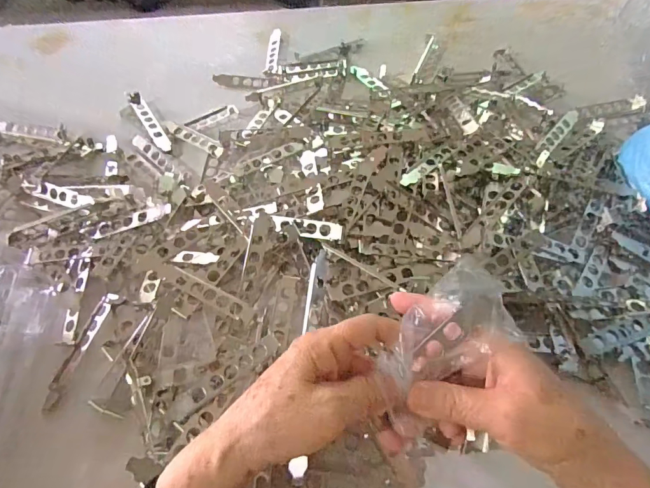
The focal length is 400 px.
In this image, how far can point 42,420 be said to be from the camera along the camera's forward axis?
1.170ft

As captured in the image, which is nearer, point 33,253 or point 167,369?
point 167,369

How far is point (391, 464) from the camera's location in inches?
13.80

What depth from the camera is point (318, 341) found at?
275mm

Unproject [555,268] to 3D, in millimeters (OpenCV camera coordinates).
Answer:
(256, 27, 459)

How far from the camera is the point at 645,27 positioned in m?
0.596

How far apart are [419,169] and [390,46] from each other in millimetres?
298

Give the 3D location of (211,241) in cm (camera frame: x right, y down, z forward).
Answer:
(-13.0, -0.3, 45.6)

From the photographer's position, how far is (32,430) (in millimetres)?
349

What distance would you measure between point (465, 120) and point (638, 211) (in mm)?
220

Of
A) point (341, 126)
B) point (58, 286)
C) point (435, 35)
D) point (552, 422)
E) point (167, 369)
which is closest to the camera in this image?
point (552, 422)

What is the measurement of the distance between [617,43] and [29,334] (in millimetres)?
854

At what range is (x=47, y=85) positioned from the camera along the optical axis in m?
0.634

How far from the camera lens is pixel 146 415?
360 mm

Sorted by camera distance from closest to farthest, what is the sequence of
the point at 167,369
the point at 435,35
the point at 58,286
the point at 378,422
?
the point at 378,422 < the point at 167,369 < the point at 58,286 < the point at 435,35

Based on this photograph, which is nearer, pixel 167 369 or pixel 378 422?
pixel 378 422

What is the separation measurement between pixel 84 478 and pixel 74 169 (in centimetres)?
37.3

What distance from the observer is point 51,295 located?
0.411 meters

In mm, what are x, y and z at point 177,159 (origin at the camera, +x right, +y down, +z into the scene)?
(-201, -115, 540)

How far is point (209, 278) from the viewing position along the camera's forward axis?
0.415 metres

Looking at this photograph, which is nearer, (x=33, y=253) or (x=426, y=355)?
(x=426, y=355)

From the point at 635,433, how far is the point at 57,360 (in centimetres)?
54.7

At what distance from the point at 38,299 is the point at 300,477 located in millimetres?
308
